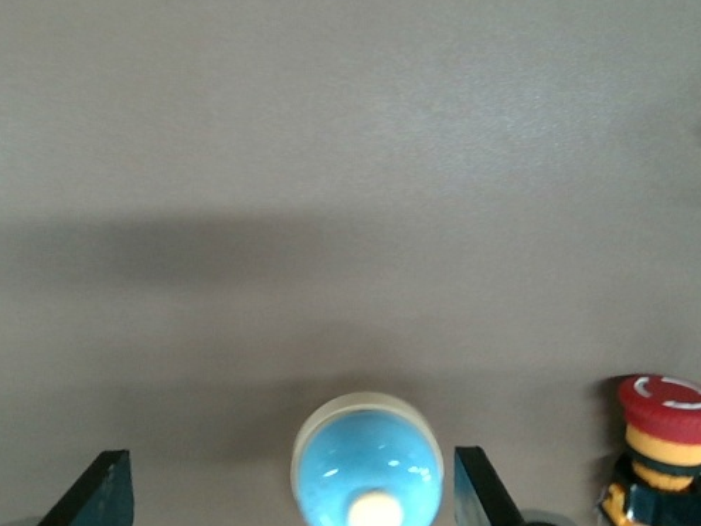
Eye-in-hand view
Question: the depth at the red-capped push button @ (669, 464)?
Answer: About 21.5 cm

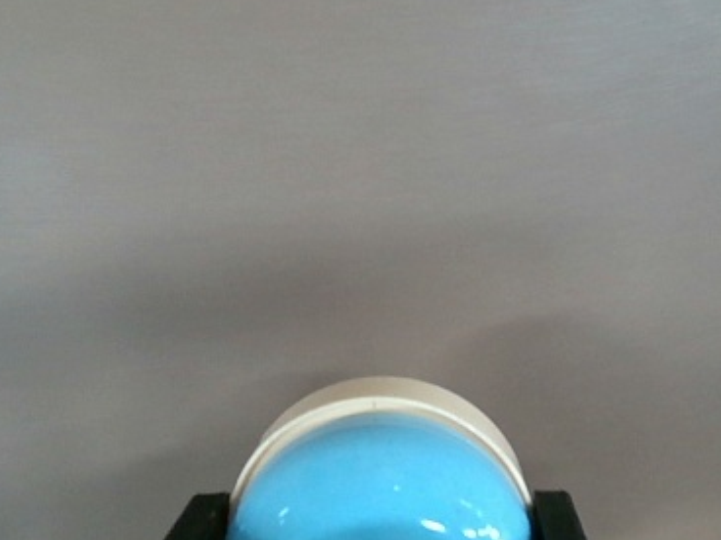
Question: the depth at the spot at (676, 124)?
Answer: About 19.5 cm

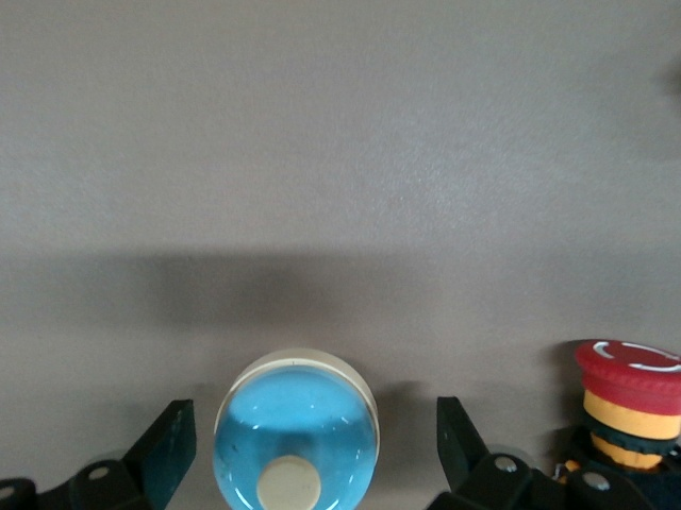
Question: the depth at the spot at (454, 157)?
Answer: About 15.9 cm

